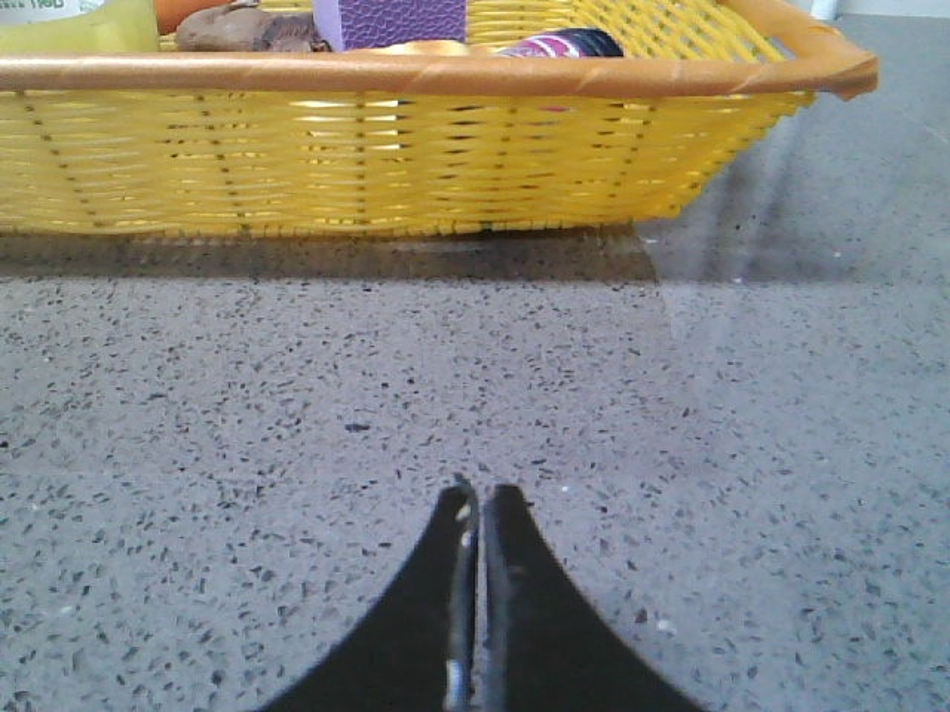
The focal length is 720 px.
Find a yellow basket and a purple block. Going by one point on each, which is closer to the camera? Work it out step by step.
Yellow basket: at (172, 144), depth: about 20.9 cm
Purple block: at (354, 30), depth: about 32.4 cm
Comparison: 20.9 < 32.4
Answer: yellow basket
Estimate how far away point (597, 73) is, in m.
0.190
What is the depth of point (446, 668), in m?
0.068
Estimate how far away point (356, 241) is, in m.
0.269
